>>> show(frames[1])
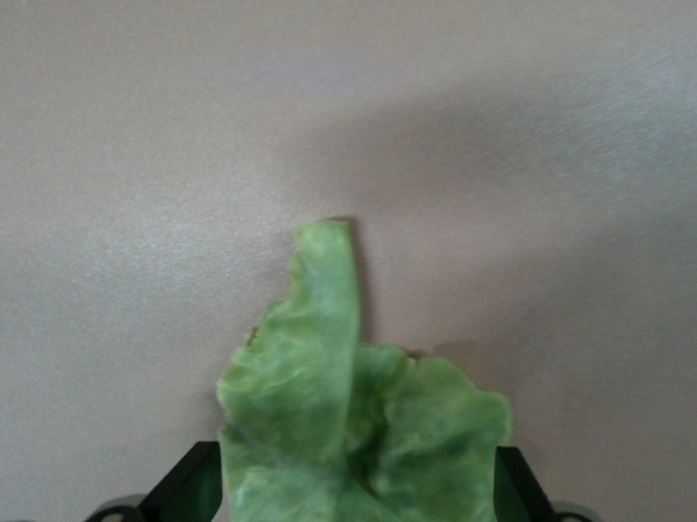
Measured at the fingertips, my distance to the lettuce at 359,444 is 0.012 m.
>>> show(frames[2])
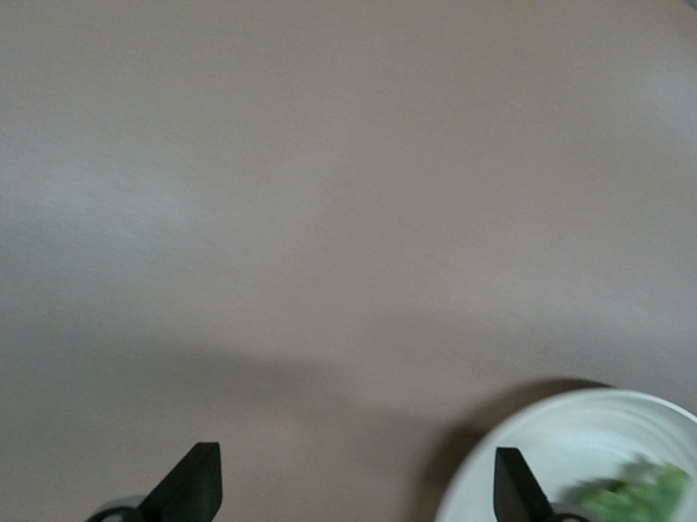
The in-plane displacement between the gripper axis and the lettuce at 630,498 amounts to 0.152 m right and 0.067 m down.
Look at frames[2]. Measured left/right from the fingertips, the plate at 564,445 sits 0.114 m right.
